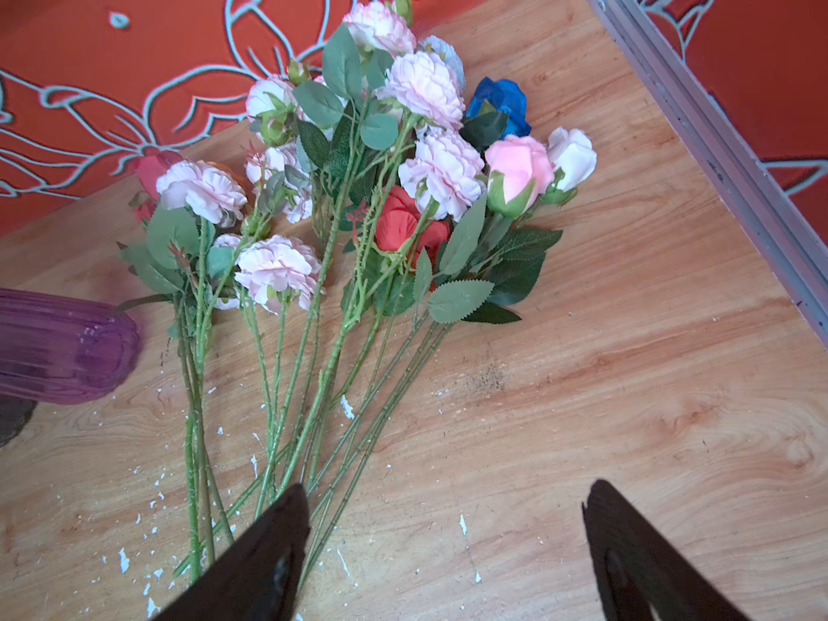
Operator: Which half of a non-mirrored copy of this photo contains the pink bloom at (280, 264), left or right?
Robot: left
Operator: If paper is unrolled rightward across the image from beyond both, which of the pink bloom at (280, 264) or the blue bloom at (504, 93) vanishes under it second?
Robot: the blue bloom
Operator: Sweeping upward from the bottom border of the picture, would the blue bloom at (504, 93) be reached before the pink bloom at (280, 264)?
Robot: no
